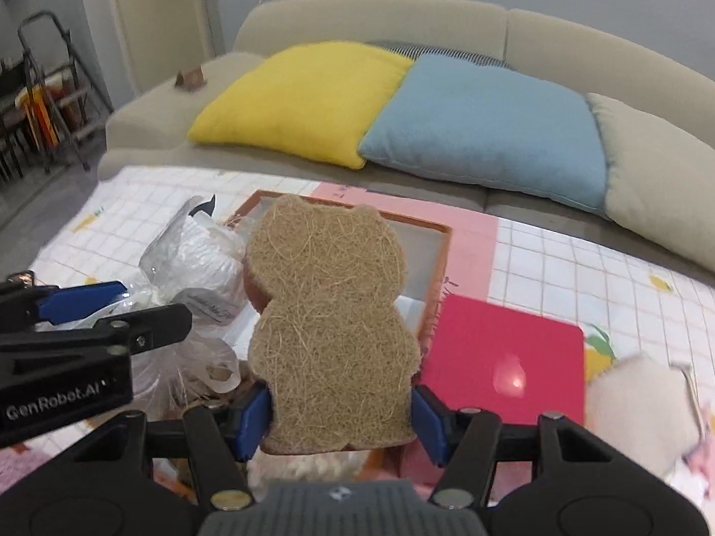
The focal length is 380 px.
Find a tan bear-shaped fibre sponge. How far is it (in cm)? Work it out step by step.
Position in the image: (332, 325)
Opposite edges: (331, 205), (336, 451)
Size in pixels = √((336 − 331)² + (451 − 205)²) = 246 px
Actual size ≈ 9.1 cm
Distance from the camera = focal length × actual size ÷ size in pixels = 380 × 9.1 ÷ 246 = 14.1 cm
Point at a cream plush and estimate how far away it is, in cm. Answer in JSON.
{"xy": [637, 410], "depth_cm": 26.0}
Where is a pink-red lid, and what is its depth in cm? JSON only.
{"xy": [501, 365], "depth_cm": 23.7}
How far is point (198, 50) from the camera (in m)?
2.229
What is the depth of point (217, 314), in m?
0.168
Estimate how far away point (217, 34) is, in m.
2.131
